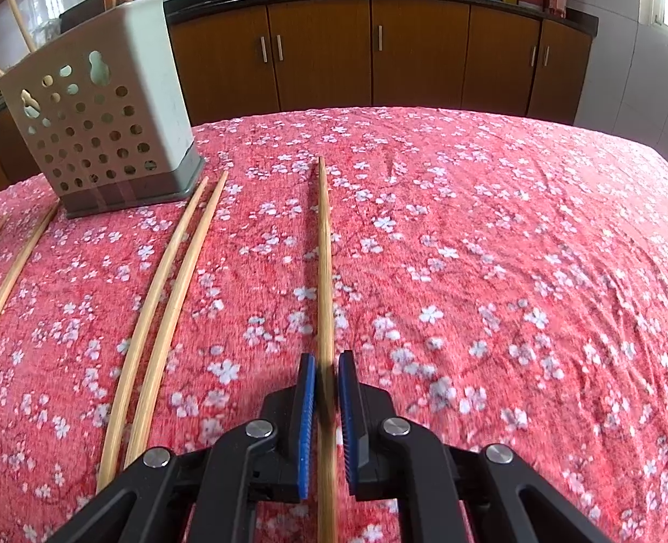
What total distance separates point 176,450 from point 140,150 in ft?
0.588

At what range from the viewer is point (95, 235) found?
194 mm

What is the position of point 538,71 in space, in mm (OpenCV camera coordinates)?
(939, -925, 1112)

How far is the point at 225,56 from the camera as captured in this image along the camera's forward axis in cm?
99.6

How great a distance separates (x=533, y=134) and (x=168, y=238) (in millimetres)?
346

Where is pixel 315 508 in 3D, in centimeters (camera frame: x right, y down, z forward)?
(-0.6, 8.0, 9.2)

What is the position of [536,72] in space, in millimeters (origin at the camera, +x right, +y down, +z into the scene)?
(934, -922, 1121)

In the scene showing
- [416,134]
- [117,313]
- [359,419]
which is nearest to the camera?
[359,419]

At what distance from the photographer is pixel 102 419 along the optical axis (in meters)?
0.110

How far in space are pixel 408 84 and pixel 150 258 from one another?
52.30 inches

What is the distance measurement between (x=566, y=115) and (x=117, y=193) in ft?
6.284

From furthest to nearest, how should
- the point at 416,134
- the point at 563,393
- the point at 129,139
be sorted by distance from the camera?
the point at 416,134 → the point at 129,139 → the point at 563,393

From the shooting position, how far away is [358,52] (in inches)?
41.91

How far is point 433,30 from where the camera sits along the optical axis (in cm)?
100.4

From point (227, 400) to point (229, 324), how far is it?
0.119ft

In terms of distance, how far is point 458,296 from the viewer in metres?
0.149

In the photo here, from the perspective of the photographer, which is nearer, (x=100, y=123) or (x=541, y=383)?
(x=541, y=383)

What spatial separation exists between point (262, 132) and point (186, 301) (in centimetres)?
18.4

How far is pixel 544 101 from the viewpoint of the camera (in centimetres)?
123.7

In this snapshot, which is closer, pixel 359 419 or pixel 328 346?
pixel 359 419

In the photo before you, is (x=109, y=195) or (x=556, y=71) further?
(x=556, y=71)

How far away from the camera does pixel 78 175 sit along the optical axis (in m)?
0.186

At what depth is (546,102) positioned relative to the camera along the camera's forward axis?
1235 millimetres
